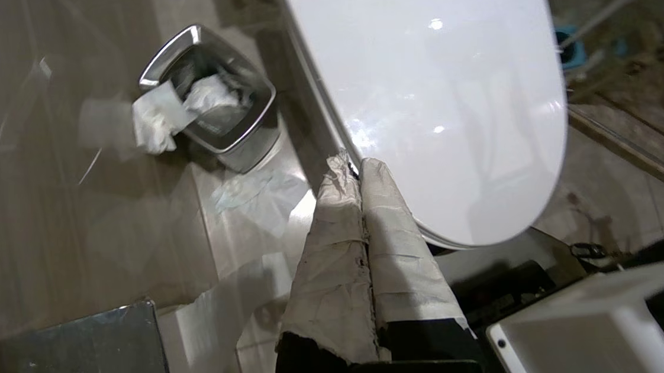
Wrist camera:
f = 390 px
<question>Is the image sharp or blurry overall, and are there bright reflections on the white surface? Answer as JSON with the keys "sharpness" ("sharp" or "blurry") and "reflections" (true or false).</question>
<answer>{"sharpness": "blurry", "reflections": true}</answer>
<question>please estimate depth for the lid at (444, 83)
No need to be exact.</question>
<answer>0.58 metres</answer>
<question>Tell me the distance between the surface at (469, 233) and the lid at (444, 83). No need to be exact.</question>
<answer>0.22 metres</answer>
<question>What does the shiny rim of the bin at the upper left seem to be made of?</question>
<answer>Metal or metal-look plastic</answer>
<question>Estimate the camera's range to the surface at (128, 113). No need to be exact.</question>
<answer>0.64 metres</answer>
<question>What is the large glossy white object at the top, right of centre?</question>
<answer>A toilet with its lid closed</answer>
